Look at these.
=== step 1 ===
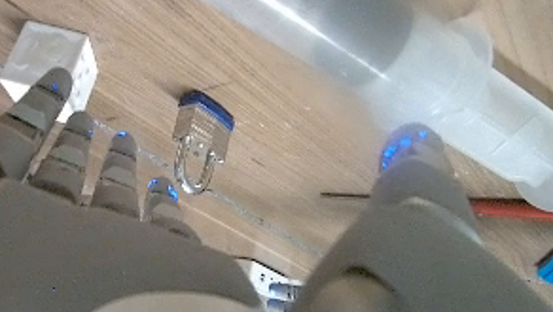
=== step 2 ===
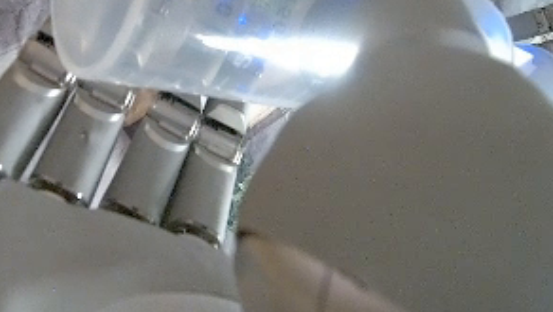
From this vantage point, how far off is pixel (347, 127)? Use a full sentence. Looking through the camera, pixel (347, 127) is about 0.062 metres away.
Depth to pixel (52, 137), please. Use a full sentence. Along the camera's viewing axis, pixel (52, 137) is 0.091 metres out.
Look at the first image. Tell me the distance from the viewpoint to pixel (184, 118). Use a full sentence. Pixel (184, 118) is at a depth of 0.350 metres.
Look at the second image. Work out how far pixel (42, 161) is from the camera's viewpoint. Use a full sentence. The range from the camera to pixel (42, 161) is 0.087 metres.
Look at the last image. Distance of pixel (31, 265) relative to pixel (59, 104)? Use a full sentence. Measured in 3D, the distance from pixel (59, 104) to pixel (31, 265) is 0.048 metres.
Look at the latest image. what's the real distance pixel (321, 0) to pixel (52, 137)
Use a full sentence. Pixel (321, 0) and pixel (52, 137) are 0.071 metres apart.
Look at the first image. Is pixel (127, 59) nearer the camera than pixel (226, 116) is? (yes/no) yes
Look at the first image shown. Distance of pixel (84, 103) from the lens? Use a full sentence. Looking through the camera, pixel (84, 103) is about 0.318 metres away.
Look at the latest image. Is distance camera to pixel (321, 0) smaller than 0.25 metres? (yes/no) yes
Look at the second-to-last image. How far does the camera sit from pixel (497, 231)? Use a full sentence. Relative to the camera, pixel (497, 231) sits at a depth of 0.517 metres.
